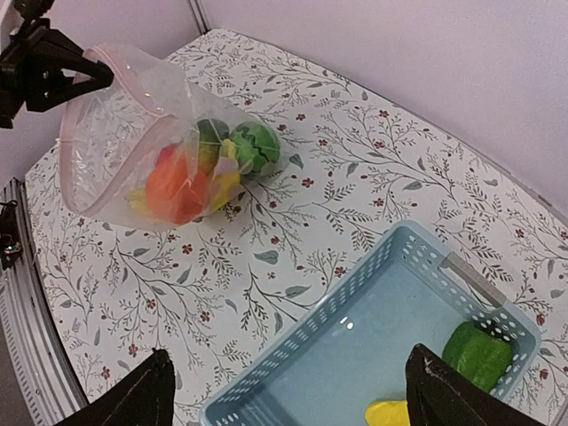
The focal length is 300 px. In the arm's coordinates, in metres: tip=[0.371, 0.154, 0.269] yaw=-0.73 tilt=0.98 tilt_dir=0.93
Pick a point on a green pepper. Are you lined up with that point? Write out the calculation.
Green pepper: at (480, 357)
Going straight down, the gripper lands at: (321, 370)
Offset right in the picture ≈ 0.162 m
Offset up in the picture ≈ -0.011 m (measured parallel to the ground, though from here the point appears above the landing spot)
Picture right, in the arm's axes = (cos(yaw), sin(yaw)) = (cos(-0.73), sin(-0.73)) = (0.745, -0.667)
Picture up, in the arm's axes = (-sin(yaw), cos(yaw)) = (0.667, 0.745)
Move = offset right × picture right + offset up × picture up = 0.162 × (0.745, -0.667) + (-0.011) × (0.667, 0.745) = (0.113, -0.116) m
Goal = tip + move = (0.371, 0.154) + (0.113, -0.116) = (0.484, 0.038) m
Distance to move = √(0.113² + (-0.116)²) = 0.162 m
Lined up (within 0.02 m)? 0.162 ≥ 0.02, so no
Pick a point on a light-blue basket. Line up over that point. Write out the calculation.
Light-blue basket: at (340, 359)
Going straight down, the gripper lands at: (321, 370)
Offset right in the picture ≈ 0.023 m
Offset up in the picture ≈ 0.011 m
Picture right, in the arm's axes = (cos(yaw), sin(yaw)) = (cos(-0.73), sin(-0.73)) = (0.745, -0.667)
Picture up, in the arm's axes = (-sin(yaw), cos(yaw)) = (0.667, 0.745)
Move = offset right × picture right + offset up × picture up = 0.023 × (0.745, -0.667) + 0.011 × (0.667, 0.745) = (0.024, -0.007) m
Goal = tip + move = (0.371, 0.154) + (0.024, -0.007) = (0.395, 0.147) m
Distance to move = √(0.024² + (-0.007)²) = 0.025 m
Lined up already (within 0.02 m)? 0.025 ≥ 0.02, so no
